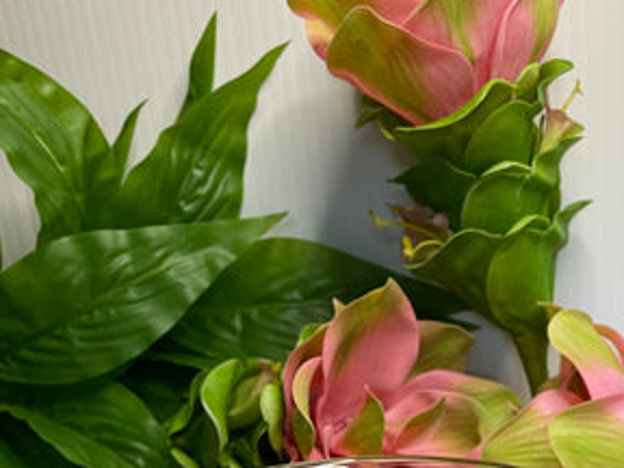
lens-to-large green leaf near (280, 302) distance = 0.577 metres
deeper of the pink flower near (436, 9) and the surface at (332, 224) = The surface at (332, 224)
dist the large green leaf near (280, 302) to the surface at (332, 224) = 0.036 metres
camera range to the surface at (456, 174) = 0.509 metres
the surface at (213, 27) camera range = 0.568 metres
straight-line distance the pink flower near (436, 9) to the surface at (456, 174) = 0.049 metres
3D dist the surface at (213, 27) to the surface at (347, 189) = 0.068 metres
